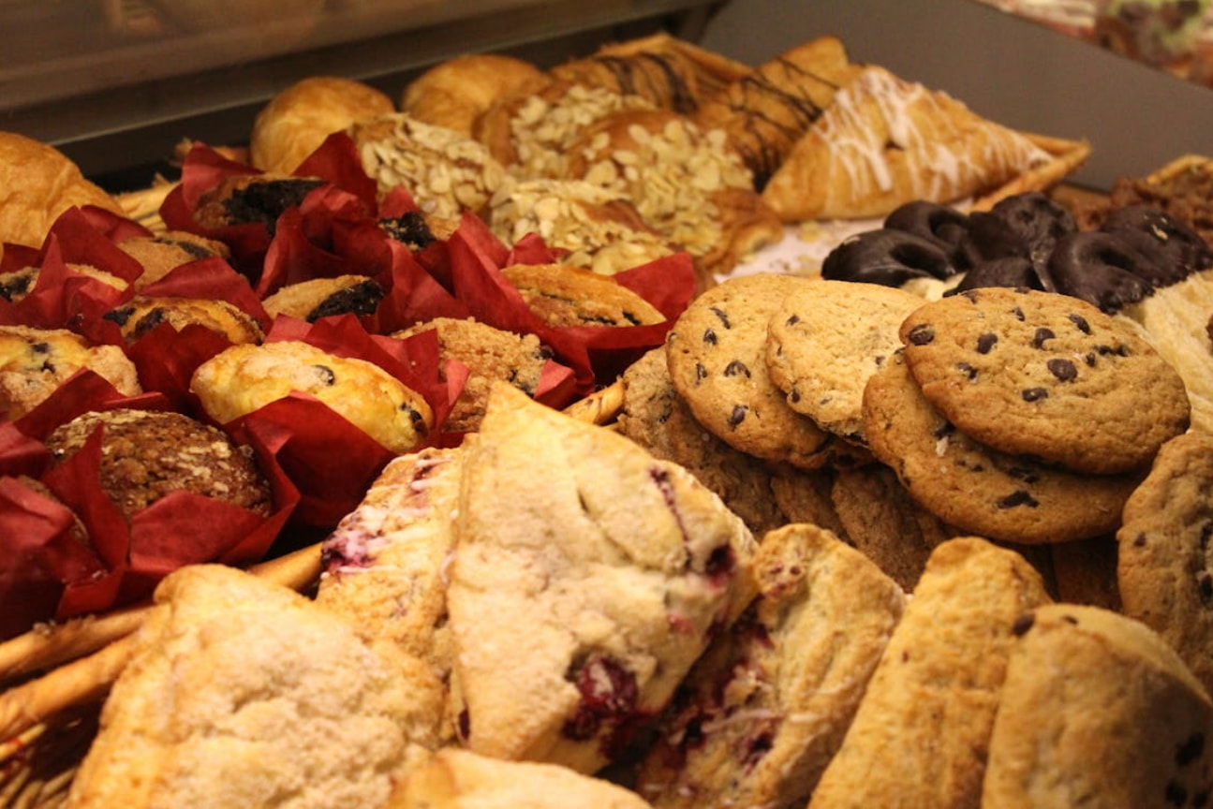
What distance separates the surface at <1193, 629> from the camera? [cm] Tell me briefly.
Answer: It's roughly 50 centimeters from the lens.
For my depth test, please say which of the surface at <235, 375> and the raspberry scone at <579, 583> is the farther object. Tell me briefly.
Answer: The surface at <235, 375>.
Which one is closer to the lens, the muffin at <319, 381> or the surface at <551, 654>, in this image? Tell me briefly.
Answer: I'd say the surface at <551, 654>.
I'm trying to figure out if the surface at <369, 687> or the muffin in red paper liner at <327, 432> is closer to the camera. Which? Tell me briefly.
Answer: That would be the surface at <369, 687>.
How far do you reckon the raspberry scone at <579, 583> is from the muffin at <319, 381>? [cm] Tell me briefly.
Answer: roughly 16 centimeters
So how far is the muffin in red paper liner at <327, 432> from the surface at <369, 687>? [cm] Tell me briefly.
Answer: ~13 centimeters
